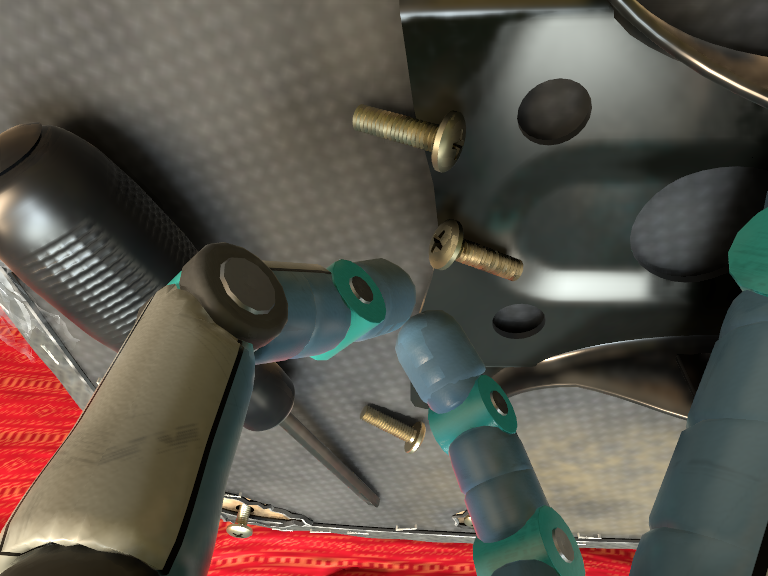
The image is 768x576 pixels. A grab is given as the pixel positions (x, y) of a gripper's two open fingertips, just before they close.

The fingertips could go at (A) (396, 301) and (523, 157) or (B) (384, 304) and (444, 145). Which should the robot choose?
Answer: A

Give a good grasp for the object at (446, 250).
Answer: [[432, 307], [499, 147]]

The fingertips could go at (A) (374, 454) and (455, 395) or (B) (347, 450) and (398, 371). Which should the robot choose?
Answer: A

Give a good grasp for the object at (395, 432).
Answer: [[365, 446], [461, 403]]

